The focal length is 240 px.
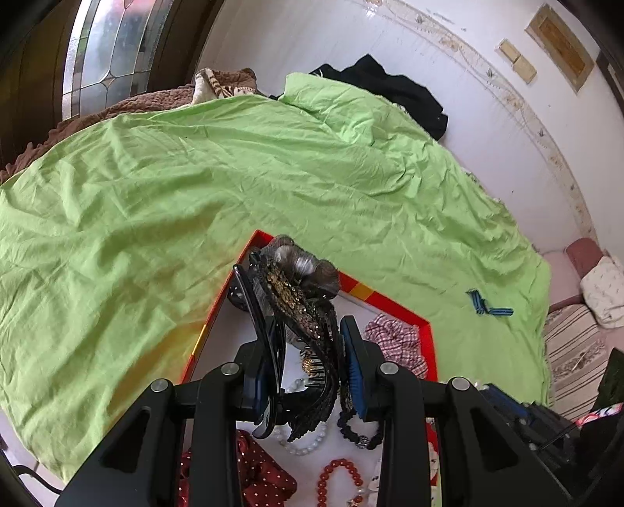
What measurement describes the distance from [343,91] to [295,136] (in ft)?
0.690

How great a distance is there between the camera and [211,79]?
39.5cm

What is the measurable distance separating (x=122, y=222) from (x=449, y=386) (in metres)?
0.256

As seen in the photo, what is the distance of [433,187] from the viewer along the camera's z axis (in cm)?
50.9

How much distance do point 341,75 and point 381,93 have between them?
134 millimetres

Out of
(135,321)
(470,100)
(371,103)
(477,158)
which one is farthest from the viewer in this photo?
(477,158)

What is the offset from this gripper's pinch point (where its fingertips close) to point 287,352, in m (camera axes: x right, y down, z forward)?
(-0.021, 0.048, 0.077)

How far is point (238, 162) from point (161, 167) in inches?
5.01

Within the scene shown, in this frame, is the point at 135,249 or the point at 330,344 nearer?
the point at 330,344

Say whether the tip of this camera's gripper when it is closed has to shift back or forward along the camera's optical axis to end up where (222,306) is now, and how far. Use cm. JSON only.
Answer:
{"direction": "forward", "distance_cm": 7.0}

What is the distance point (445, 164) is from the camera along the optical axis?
50.7cm

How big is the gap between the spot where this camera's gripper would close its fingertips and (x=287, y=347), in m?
0.094

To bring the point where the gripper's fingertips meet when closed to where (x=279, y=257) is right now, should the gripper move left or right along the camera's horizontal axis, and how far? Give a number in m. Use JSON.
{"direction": "left", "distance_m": 0.028}

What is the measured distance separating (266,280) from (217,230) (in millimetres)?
169

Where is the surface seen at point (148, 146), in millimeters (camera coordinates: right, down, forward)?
(-217, -154, 240)

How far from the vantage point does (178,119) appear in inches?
12.21

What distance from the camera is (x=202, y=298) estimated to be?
195mm

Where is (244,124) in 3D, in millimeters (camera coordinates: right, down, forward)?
(-124, -258, 390)

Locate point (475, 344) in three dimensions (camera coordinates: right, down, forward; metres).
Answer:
(0.340, 0.170, 0.387)

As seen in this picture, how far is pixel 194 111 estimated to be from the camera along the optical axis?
13.06 inches

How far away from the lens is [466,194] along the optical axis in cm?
51.1

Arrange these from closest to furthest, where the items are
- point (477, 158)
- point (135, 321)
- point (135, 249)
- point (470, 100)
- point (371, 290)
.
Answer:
point (135, 321), point (135, 249), point (371, 290), point (470, 100), point (477, 158)

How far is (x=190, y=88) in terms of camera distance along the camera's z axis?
444 millimetres

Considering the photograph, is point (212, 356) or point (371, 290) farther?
point (371, 290)

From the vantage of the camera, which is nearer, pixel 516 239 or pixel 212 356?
pixel 212 356

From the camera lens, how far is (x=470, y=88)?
517 mm

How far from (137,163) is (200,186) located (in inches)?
3.62
